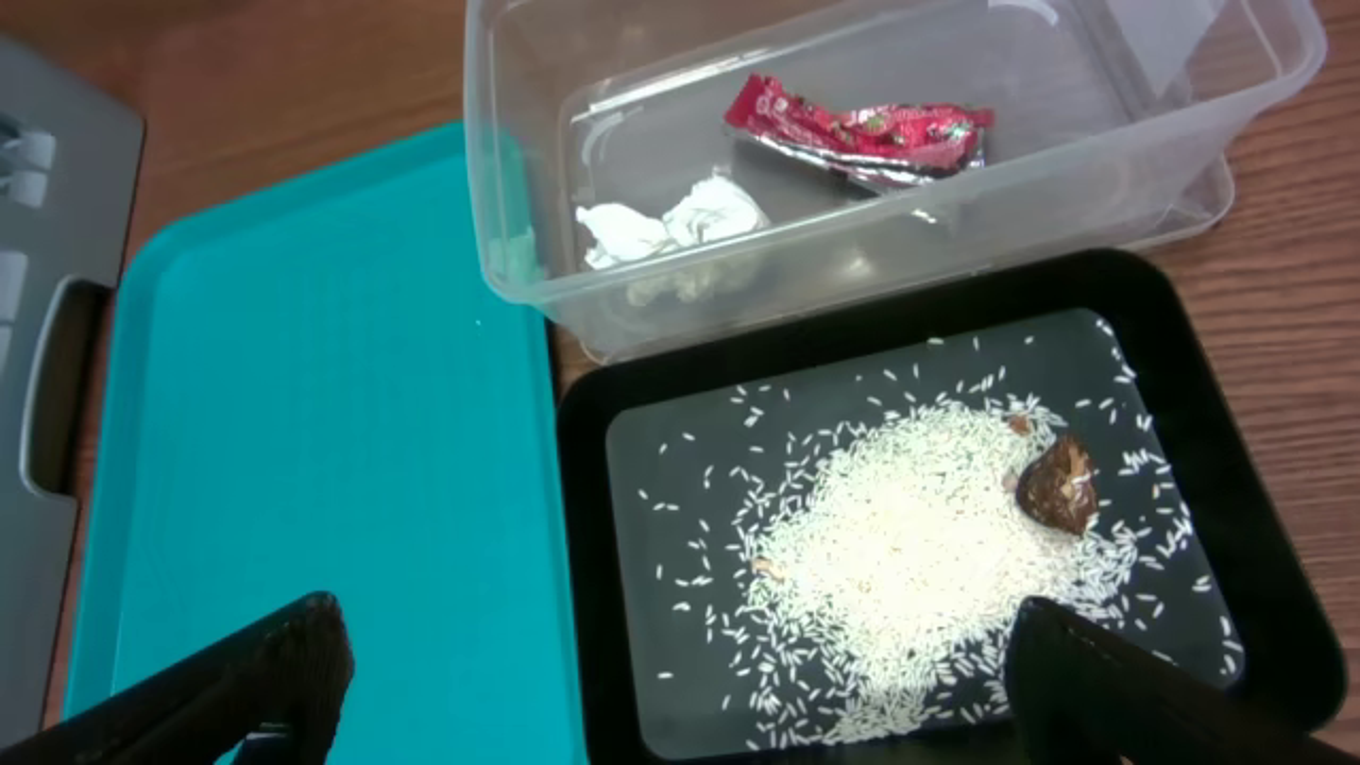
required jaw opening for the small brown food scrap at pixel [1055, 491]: 3 cm
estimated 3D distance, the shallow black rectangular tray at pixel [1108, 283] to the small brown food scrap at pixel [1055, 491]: 10 cm
